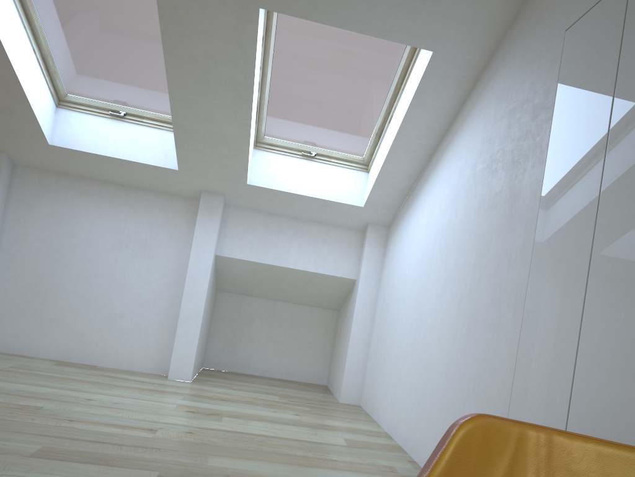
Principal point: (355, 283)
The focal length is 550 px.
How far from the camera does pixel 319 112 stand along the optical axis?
4.48 metres

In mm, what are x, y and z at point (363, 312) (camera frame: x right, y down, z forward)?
(77, 269, 5207)

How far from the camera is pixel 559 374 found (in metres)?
2.04

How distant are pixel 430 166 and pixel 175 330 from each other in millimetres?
2725

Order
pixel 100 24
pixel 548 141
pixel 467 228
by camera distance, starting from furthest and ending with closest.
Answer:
1. pixel 100 24
2. pixel 467 228
3. pixel 548 141

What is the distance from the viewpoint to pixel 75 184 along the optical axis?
496 cm

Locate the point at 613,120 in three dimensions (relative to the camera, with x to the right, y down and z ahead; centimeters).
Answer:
(93, -59, 198)

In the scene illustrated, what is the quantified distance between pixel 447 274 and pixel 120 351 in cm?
319

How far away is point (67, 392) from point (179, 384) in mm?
1101

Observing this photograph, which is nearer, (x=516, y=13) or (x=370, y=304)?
(x=516, y=13)

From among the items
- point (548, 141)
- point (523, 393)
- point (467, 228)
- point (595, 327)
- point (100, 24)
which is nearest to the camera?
point (595, 327)

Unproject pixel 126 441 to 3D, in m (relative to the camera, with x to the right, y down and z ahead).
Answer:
(-1.19, 0.81, 2.85)

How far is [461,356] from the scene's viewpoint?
3.00 meters

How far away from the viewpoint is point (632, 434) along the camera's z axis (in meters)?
1.61

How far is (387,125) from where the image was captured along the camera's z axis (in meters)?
4.42

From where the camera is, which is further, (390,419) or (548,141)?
(390,419)

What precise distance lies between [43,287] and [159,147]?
1.63 metres

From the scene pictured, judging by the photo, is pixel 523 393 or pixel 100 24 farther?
pixel 100 24

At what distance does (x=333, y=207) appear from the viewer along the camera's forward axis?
5057 millimetres

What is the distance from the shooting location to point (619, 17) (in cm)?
205

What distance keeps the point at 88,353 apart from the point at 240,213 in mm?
1854

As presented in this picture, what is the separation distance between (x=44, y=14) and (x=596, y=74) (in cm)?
369

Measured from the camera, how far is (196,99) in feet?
12.8
